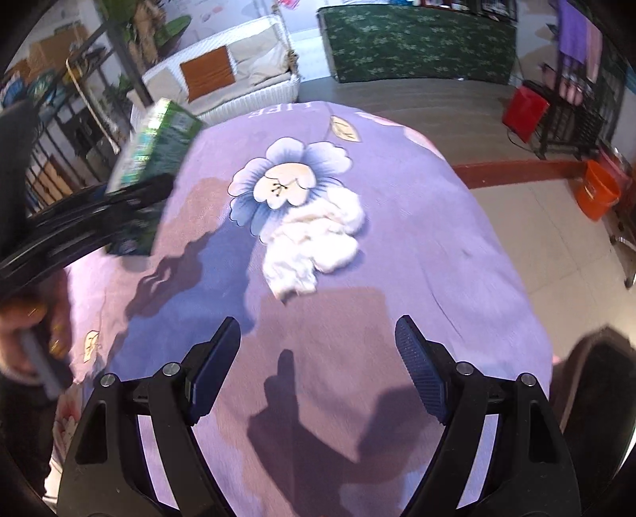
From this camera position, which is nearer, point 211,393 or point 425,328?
point 211,393

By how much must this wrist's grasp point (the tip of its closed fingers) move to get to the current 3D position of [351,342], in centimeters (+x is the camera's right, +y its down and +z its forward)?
(1.8, 1.6, 1.5)

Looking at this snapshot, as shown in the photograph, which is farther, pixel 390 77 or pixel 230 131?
pixel 390 77

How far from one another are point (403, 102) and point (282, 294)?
1.63 metres

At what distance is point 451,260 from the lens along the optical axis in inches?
6.06

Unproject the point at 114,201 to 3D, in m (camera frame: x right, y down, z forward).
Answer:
(-0.121, -0.033, 0.104)

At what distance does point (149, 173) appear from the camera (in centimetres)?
12.4

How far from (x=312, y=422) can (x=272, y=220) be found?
0.558 feet

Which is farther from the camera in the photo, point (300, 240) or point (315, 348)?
point (300, 240)

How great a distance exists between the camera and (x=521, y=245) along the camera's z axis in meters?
0.77

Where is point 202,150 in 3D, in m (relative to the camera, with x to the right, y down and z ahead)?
(-0.176, -0.161, 0.313)

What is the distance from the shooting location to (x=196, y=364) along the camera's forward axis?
0.07 meters

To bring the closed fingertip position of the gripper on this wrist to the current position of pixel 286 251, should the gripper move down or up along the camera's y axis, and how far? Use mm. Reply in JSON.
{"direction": "up", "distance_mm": 41}

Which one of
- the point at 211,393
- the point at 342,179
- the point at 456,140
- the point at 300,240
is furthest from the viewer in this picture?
the point at 456,140

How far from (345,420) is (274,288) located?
10.3 cm

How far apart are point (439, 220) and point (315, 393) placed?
15.5cm

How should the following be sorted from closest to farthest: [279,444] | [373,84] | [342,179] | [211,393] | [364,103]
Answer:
1. [211,393]
2. [279,444]
3. [342,179]
4. [364,103]
5. [373,84]

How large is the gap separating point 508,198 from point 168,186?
4.289 ft

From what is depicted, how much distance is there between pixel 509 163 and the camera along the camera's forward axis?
0.85 meters

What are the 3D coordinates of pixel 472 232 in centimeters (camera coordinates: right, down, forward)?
(11.7, -2.0, 16.2)

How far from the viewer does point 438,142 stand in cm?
100.2

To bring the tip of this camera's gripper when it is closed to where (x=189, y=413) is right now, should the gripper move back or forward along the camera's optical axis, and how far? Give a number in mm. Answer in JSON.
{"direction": "back", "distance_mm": 74}

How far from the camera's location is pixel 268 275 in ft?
0.58

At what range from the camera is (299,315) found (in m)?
0.17

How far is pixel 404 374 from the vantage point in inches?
4.82

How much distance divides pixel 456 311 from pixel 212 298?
185mm

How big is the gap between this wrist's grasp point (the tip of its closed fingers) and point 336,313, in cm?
3.1
